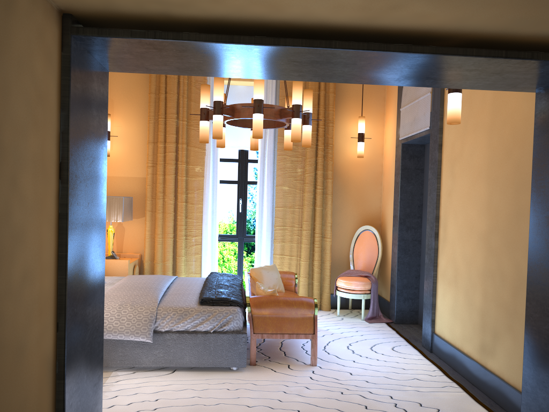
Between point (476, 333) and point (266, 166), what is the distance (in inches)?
132

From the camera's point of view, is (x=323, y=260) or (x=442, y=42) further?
(x=323, y=260)

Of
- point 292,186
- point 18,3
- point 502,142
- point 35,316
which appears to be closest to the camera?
point 18,3

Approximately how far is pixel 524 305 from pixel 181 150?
430cm

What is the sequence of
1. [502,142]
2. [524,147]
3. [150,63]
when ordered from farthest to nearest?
[502,142]
[524,147]
[150,63]

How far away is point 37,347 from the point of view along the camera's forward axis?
73.3 inches

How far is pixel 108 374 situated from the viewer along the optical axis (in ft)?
12.4

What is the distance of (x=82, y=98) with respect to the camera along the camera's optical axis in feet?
7.16

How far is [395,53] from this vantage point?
2142mm

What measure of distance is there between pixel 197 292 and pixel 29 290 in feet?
8.81

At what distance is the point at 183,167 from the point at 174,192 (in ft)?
1.14

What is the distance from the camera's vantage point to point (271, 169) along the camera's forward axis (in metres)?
6.20

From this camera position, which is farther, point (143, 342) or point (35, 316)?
point (143, 342)

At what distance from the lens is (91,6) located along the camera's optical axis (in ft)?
6.34

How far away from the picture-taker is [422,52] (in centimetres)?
213

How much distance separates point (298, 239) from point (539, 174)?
3.79 m

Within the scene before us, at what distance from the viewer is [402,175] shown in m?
5.66

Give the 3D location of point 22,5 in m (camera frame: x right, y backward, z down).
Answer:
(-0.88, -1.66, -0.74)

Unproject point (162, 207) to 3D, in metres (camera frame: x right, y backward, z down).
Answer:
(-1.43, -6.06, -0.10)

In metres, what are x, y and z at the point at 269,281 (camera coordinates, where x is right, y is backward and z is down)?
(-0.06, -5.27, 0.72)

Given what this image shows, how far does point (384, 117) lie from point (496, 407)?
160 inches

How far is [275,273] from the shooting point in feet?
17.6

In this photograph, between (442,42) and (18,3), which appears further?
(442,42)
